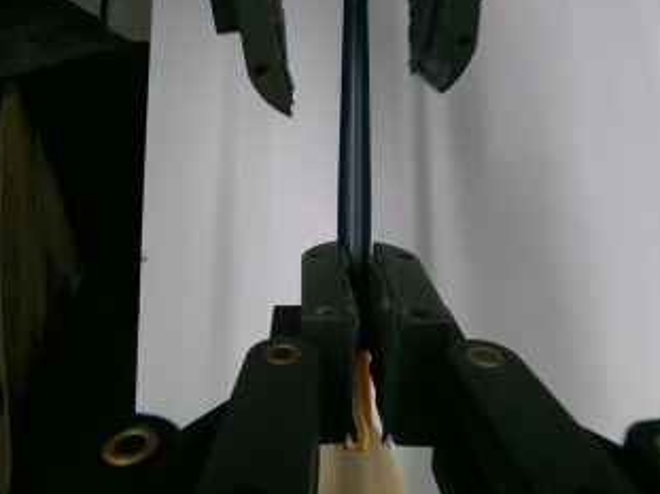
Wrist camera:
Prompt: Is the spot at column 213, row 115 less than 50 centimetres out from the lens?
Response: Yes

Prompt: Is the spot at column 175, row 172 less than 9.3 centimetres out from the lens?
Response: No

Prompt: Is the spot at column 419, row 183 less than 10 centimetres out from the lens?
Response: No

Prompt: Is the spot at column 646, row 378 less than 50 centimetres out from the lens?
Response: Yes

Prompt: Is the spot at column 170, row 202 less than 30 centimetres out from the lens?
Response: Yes

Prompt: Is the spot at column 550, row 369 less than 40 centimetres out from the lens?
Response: Yes

